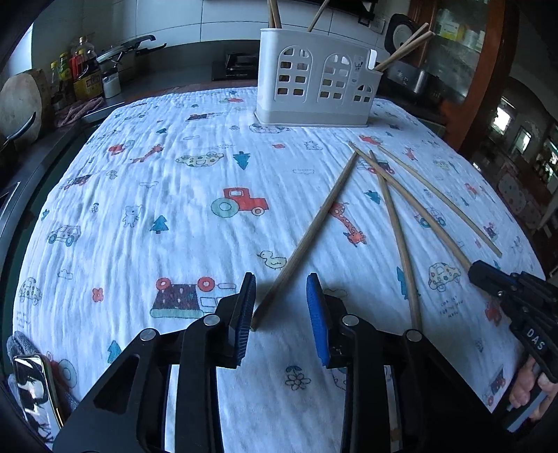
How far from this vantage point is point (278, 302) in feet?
0.416

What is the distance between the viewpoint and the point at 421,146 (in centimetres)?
32.9

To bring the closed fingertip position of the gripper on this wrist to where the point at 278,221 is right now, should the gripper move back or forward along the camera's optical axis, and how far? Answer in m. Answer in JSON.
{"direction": "forward", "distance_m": 0.037}

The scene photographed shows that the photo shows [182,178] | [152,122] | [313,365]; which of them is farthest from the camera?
[152,122]

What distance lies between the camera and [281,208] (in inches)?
6.97

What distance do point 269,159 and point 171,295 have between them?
16.3 cm

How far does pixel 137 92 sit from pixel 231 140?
0.530 metres

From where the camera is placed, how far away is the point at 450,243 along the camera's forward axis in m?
0.172

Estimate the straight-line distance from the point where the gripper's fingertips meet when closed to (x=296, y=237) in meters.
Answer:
0.041

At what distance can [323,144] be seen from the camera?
0.259 meters

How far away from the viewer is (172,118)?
0.285 m

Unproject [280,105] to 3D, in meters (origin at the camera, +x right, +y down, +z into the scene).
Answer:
(-0.001, -0.165, 0.265)

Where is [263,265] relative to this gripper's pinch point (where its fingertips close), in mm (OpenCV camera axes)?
(-12, -8, 12)

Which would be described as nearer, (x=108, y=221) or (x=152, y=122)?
(x=108, y=221)

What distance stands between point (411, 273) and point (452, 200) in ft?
0.566

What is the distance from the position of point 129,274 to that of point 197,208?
0.077 metres

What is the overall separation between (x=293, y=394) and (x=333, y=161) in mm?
223

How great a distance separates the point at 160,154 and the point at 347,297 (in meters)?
0.244

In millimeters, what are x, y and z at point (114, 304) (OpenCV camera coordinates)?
(-113, 53, 106)

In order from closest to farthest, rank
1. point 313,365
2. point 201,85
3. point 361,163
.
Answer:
point 313,365 < point 361,163 < point 201,85

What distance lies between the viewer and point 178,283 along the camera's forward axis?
125 mm

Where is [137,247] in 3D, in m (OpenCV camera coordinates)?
(-0.109, 0.017, 0.136)

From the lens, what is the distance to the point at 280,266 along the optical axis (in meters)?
0.143

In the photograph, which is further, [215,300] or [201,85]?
[201,85]

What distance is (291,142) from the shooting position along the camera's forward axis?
9.94 inches

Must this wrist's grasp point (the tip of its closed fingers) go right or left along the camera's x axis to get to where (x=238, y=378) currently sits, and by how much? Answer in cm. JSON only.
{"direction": "left", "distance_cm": 2.3}

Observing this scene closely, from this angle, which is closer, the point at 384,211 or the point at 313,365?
the point at 313,365
